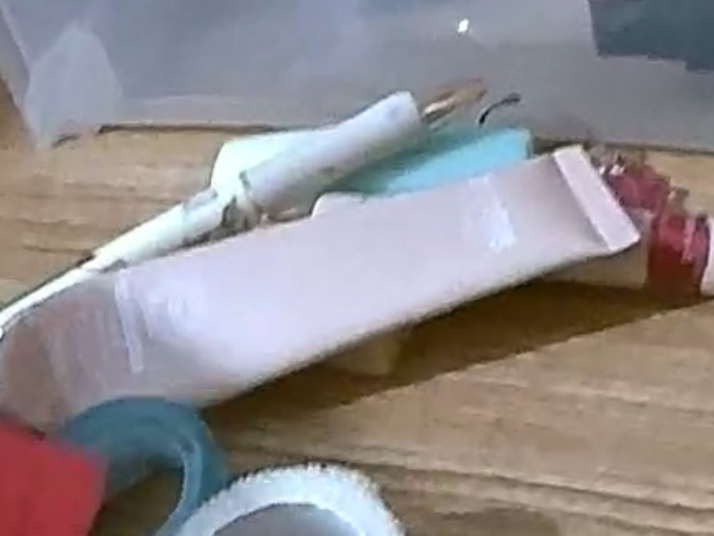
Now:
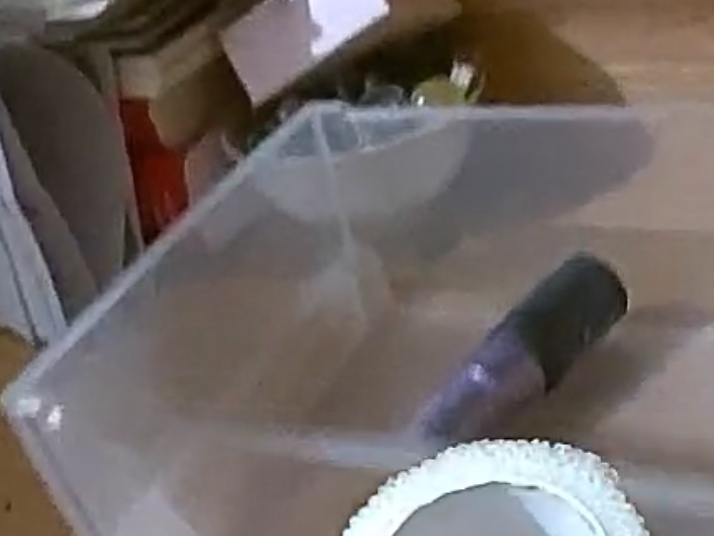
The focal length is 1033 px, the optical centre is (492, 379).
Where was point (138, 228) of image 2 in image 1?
out of view
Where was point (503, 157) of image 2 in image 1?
out of view
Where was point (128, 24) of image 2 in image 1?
out of view
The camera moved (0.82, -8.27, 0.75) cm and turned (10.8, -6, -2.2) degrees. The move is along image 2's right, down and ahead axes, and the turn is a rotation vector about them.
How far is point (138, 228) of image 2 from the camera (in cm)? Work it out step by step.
Same point in image 1: out of view, so can't triangulate
Estimated depth ≈ 41.1 cm
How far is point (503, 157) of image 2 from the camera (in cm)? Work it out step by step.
Same point in image 1: out of view, so can't triangulate
Estimated depth ≈ 32.9 cm
